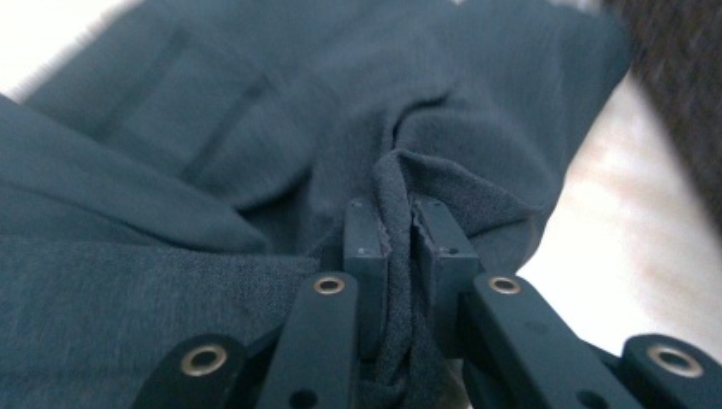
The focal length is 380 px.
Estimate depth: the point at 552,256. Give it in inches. Approx. 7.1 in
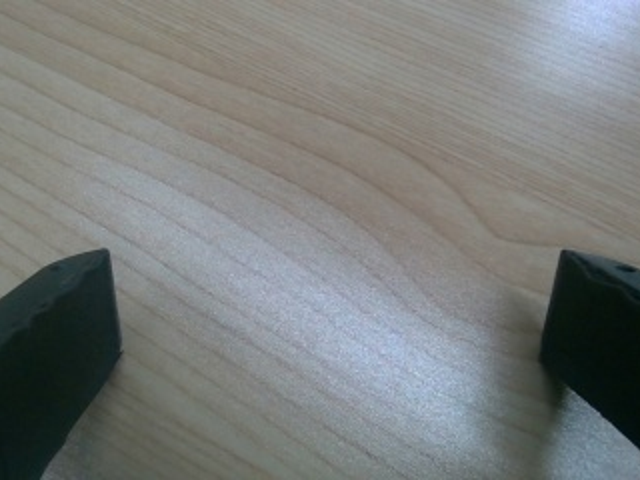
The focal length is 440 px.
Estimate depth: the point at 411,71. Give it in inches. Approx. 5.3 in
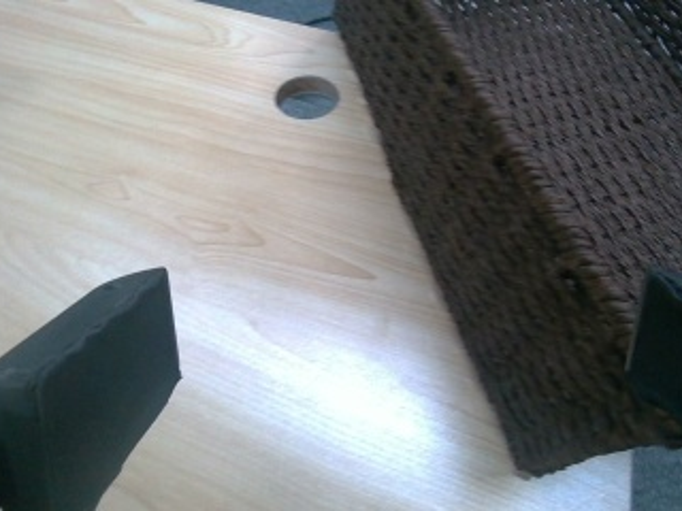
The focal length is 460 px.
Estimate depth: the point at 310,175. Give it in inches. Approx. 12.5 in
